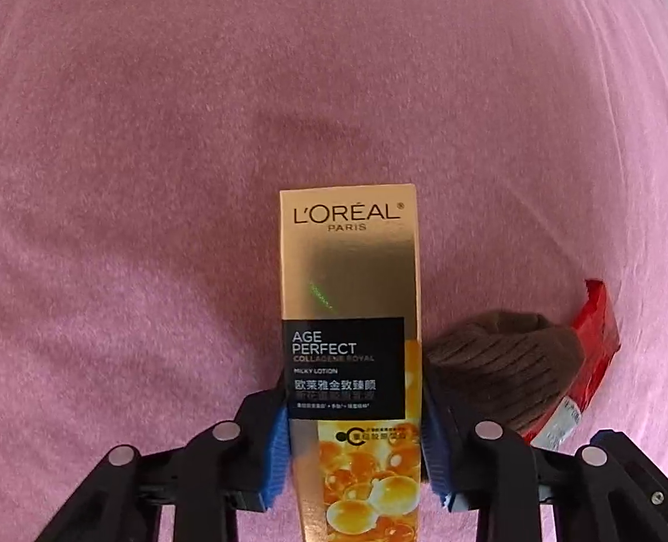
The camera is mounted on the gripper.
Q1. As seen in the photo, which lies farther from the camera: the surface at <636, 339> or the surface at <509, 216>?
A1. Of the two, the surface at <636, 339> and the surface at <509, 216>, the farther is the surface at <636, 339>.

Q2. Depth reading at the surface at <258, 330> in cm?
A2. From the look of it, the surface at <258, 330> is 10.7 cm from the camera.

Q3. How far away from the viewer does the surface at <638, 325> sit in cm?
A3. The surface at <638, 325> sits 16.4 cm from the camera.

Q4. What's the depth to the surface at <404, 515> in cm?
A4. The distance between the lens and the surface at <404, 515> is 8.6 cm.

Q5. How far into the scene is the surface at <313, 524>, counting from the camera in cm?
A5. In this image, the depth of the surface at <313, 524> is roughly 8.9 cm.

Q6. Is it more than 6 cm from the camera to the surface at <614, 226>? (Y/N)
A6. Y

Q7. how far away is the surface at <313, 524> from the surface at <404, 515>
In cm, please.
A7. The estimated distance from the surface at <313, 524> to the surface at <404, 515> is 2.7 cm.

